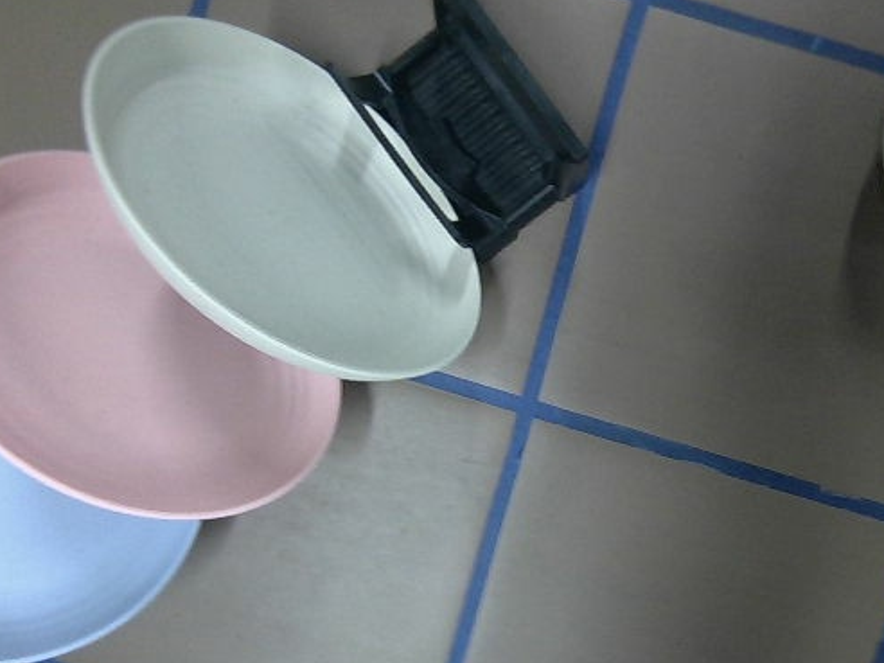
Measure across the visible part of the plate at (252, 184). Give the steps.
True size: about 18.8 cm
Edges: (127, 25), (405, 376)
Size in the image = sqrt((405 - 127)^2 + (376 - 25)^2) = 448 px
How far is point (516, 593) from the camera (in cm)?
49.8
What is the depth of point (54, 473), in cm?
33.9
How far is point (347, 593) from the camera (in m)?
0.502
